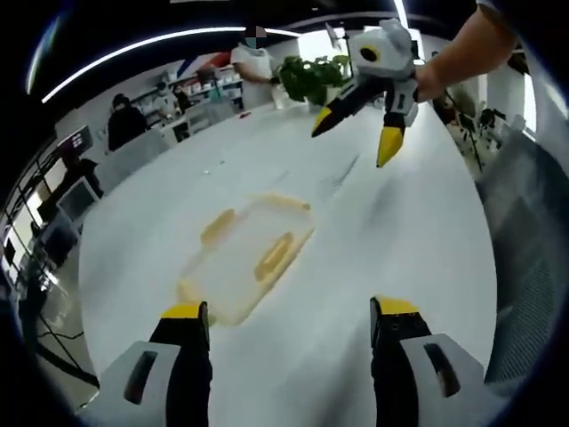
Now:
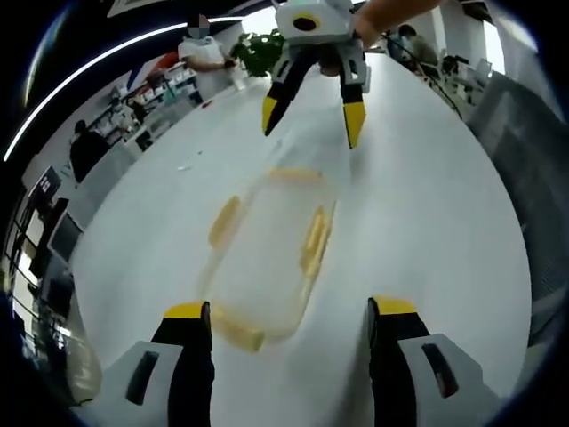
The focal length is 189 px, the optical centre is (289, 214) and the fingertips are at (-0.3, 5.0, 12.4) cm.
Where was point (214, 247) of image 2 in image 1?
[204, 245]
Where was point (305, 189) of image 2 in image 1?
[291, 215]
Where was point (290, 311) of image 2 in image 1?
[242, 307]
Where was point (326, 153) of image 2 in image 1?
[322, 190]
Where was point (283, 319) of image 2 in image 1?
[236, 312]
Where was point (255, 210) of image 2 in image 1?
[245, 224]
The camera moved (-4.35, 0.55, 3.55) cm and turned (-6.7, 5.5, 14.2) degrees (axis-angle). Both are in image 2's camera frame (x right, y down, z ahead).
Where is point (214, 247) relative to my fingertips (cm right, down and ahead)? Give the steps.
Same point in image 1: (204, 245)
Lens distortion: too large to triangulate
Estimated depth: about 19.7 cm
Right of the camera: about -8.3 cm
Down from the camera: about 3.7 cm
From the fingertips = (right, down, depth) - fingertips = (-8.3, 3.7, 19.7) - (-0.3, 5.0, 12.4) = (-8.0, -1.3, 7.3) cm
Between the fingers? no
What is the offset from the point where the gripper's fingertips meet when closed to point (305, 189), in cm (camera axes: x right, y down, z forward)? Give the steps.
Same point in image 1: (291, 215)
Lens distortion: small
Without the rotation = (291, 215) rotated by (6.7, -5.5, -14.2) degrees = (270, 195)
Parallax in x = 270 - 305 = -35 px
Pixels from centre = 270 - 289 = -19 px
Depth = (focal length * move right - pixels from centre * move ahead) / parallax = (189 * (-4.35) - (-19) * 3.55) / (-35) = (-822.15 - (-67.45)) / (-35) = -754.7 / (-35) = 21.6 cm
Right of the camera = (x - centre x) * depth / focal length = (305 - 289) * 21.6 / 189 = 1.8 cm
Down from the camera = (y - centre y) * depth / focal length = (189 - 214) * 21.6 / 189 = -2.9 cm
From the fingertips = (right, down, depth) - fingertips = (1.8, -2.9, 21.6) - (-0.3, 5.0, 12.4) = (2.1, -7.9, 9.2) cm
Between the fingers? no
